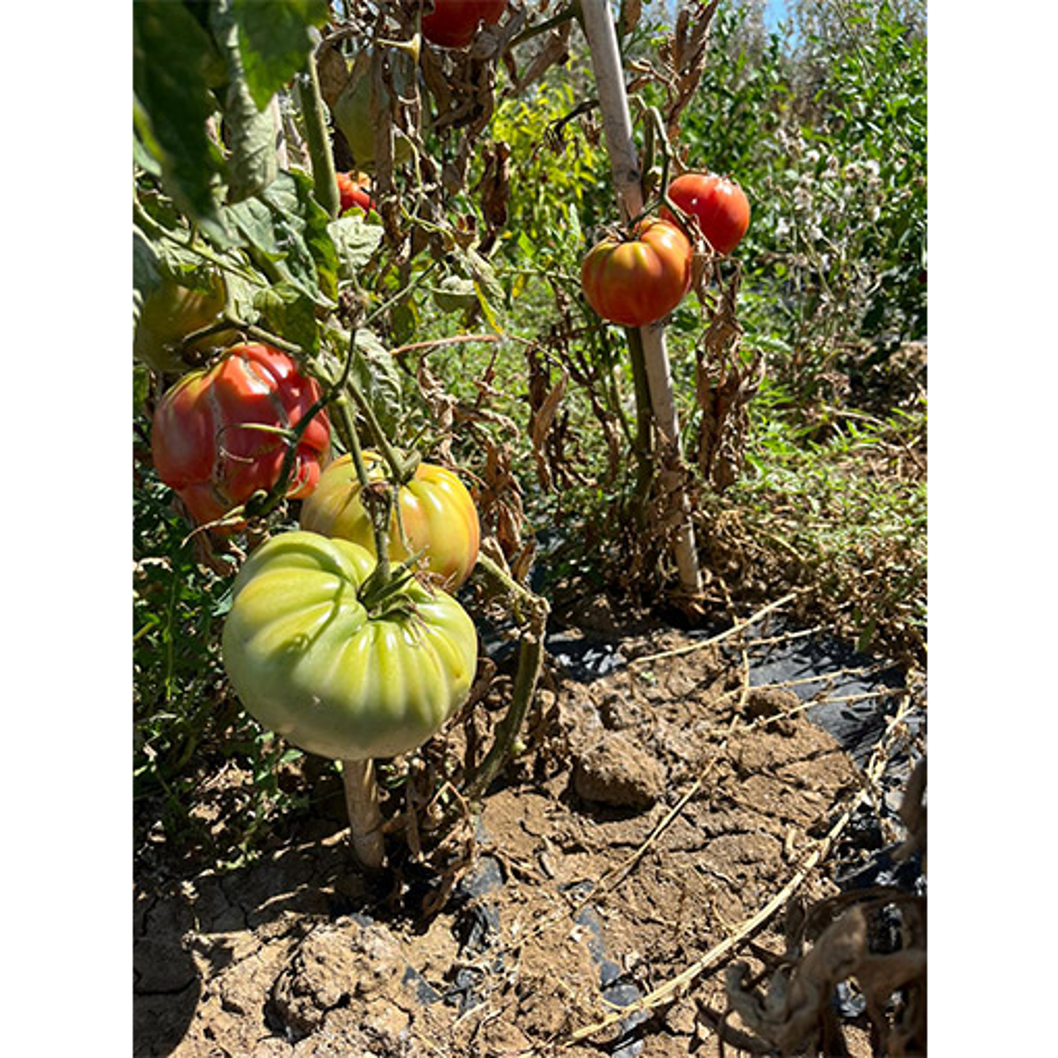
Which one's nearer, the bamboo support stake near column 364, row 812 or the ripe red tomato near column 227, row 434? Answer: ripe red tomato
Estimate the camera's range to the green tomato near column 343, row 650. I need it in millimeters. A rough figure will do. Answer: 740
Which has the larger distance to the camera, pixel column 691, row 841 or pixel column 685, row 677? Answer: pixel column 685, row 677
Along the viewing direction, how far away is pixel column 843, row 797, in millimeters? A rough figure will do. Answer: 1167
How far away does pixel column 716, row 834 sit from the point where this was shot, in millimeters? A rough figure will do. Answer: 1132
